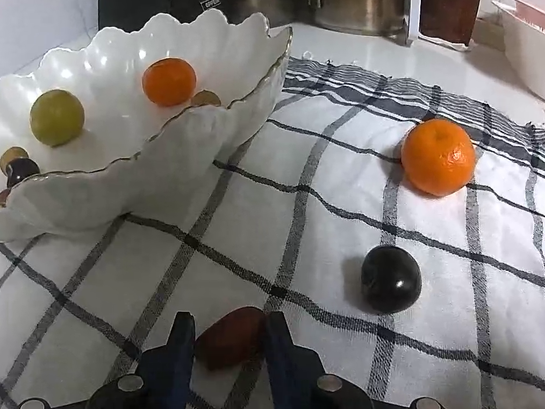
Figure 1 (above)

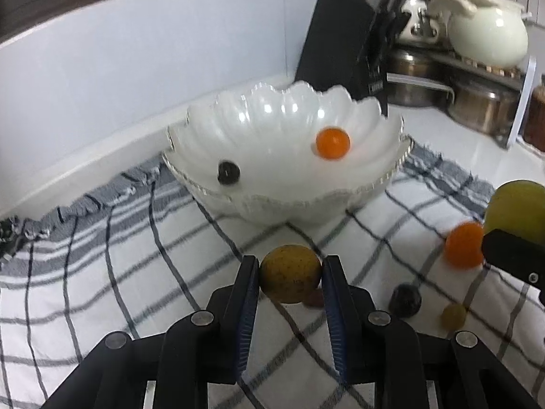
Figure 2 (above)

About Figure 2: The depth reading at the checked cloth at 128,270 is 25 centimetres.
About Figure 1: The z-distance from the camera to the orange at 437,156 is 15 centimetres.
